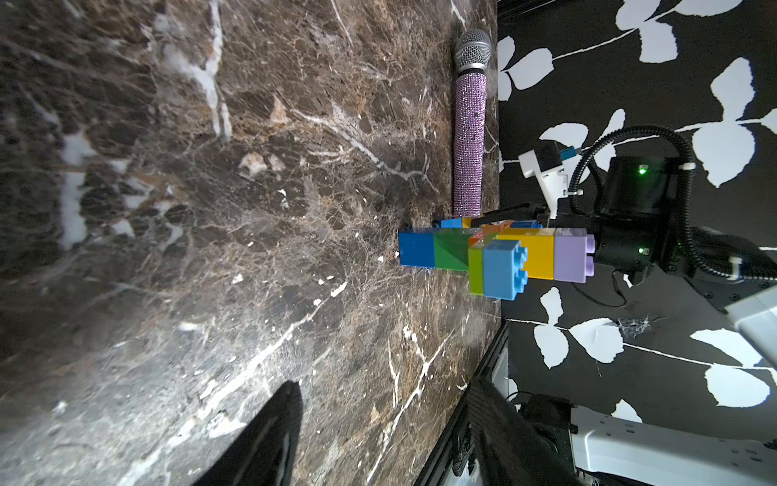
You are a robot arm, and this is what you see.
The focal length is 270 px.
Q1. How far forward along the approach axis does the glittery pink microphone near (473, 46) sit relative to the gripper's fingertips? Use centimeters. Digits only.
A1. 36.7

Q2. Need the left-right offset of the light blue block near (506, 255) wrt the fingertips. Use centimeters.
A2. right 8.1

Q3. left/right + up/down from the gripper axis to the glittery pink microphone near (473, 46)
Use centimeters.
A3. right 12.3; up 13.5

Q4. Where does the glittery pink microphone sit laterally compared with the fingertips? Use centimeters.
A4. right 12.3

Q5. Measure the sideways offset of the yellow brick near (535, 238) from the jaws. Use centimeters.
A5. right 11.7

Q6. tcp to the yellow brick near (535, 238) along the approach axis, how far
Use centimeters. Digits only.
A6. 12.0

